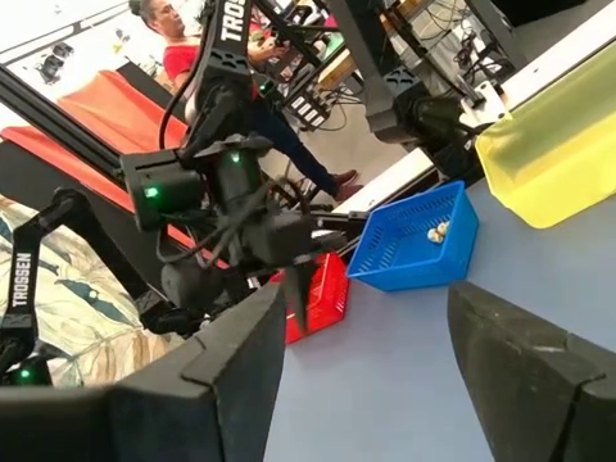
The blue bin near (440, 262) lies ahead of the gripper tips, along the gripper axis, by 29.3 cm.
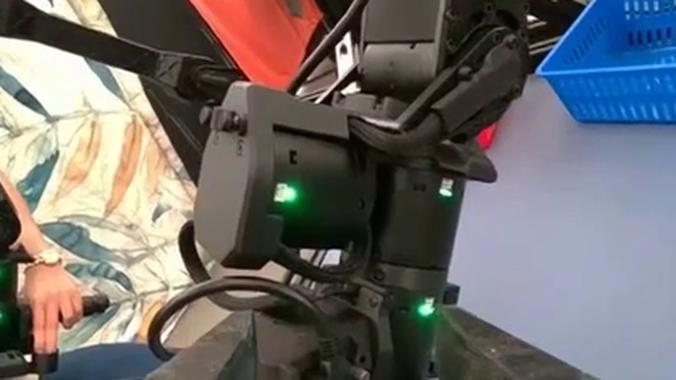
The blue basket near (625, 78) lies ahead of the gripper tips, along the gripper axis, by 28.6 cm.
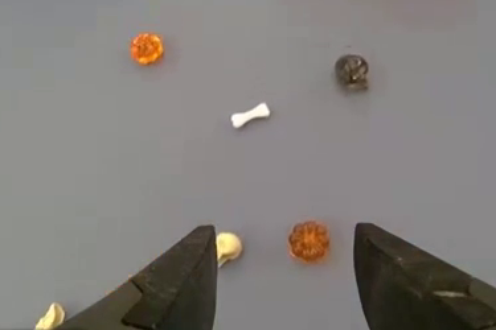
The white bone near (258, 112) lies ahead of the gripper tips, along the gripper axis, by 17.9 cm.
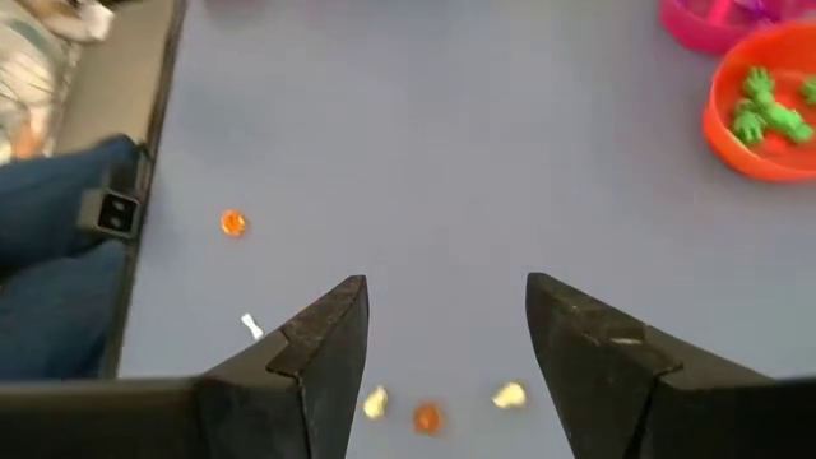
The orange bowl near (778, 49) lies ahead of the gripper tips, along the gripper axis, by 24.6 cm.
